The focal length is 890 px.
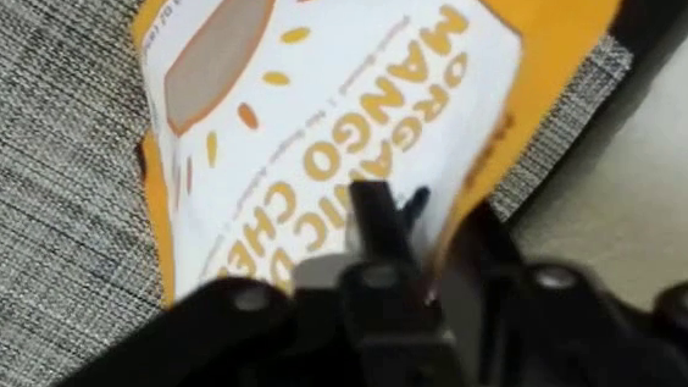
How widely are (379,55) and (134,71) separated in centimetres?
15.6

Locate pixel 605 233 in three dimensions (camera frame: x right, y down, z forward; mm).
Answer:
(93, 14, 335)

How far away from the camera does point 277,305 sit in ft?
0.407

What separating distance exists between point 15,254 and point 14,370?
54mm

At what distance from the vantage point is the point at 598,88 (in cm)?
34.8

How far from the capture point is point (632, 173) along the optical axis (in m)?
0.336

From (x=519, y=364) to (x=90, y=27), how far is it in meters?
0.221

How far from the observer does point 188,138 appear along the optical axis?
22.5 centimetres

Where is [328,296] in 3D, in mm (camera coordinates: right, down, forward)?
(-2, 15, 130)

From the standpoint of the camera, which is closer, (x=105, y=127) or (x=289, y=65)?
(x=289, y=65)

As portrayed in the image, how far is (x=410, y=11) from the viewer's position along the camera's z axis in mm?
185

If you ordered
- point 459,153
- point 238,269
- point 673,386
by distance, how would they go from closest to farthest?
point 673,386
point 459,153
point 238,269

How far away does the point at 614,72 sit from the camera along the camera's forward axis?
0.347 m

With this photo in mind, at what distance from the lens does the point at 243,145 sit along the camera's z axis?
0.669 ft

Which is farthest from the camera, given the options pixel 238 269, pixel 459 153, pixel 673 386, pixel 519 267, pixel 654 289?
pixel 654 289

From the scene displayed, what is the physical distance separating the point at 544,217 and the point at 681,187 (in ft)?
0.202

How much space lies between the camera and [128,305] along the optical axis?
356 mm

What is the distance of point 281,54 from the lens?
0.682 feet

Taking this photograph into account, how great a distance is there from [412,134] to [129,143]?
7.13 inches

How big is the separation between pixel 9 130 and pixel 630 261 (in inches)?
8.81

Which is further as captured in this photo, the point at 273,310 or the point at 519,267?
the point at 519,267

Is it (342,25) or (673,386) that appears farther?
(342,25)

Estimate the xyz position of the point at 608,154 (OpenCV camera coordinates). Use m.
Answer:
(0.099, -0.015, 0.352)
